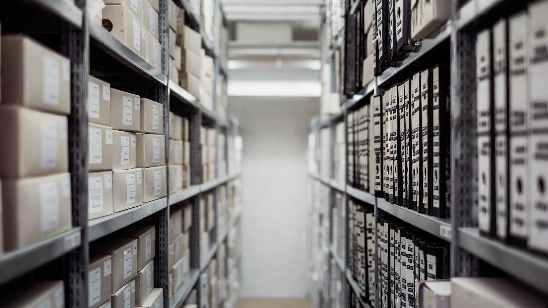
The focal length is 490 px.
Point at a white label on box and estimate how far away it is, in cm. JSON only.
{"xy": [49, 205], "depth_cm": 94.2}
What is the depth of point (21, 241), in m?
0.873
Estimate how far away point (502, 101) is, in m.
0.876
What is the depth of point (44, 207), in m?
0.929
